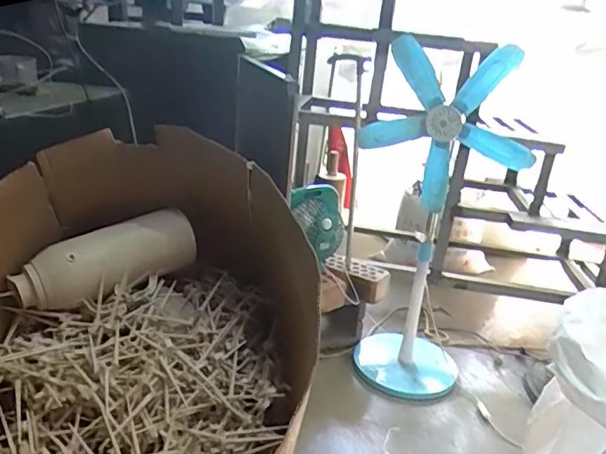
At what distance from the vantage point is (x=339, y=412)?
1863mm

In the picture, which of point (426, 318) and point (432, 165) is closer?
point (432, 165)

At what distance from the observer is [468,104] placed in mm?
1459

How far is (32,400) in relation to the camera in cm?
94.6

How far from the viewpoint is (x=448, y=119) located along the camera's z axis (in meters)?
1.49

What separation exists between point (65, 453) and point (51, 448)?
0.149 ft

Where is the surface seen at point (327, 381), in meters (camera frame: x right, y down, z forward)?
(0.084, 0.533, 1.868)

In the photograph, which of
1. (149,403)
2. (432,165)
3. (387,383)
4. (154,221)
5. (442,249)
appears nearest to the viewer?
(149,403)

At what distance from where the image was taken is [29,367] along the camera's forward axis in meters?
0.95

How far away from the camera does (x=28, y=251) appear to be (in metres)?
1.06

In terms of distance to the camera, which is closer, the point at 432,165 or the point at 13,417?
the point at 13,417

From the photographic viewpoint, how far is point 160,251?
123.5 centimetres

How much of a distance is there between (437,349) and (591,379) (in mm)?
1213

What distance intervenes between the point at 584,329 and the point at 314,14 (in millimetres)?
1682

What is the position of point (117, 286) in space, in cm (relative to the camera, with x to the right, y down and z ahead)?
(-36.2, 11.6, 105.7)

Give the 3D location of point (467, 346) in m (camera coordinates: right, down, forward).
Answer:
(0.604, 0.439, 1.979)

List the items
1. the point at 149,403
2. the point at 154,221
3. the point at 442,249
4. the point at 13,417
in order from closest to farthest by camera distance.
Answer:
the point at 149,403, the point at 13,417, the point at 154,221, the point at 442,249

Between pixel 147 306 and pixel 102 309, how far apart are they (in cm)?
8.6

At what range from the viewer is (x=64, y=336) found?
1.03 meters

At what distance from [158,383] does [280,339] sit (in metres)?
0.37

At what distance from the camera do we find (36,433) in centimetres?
94.2

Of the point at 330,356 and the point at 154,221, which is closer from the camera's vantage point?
the point at 154,221

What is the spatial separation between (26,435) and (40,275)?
28.6 centimetres
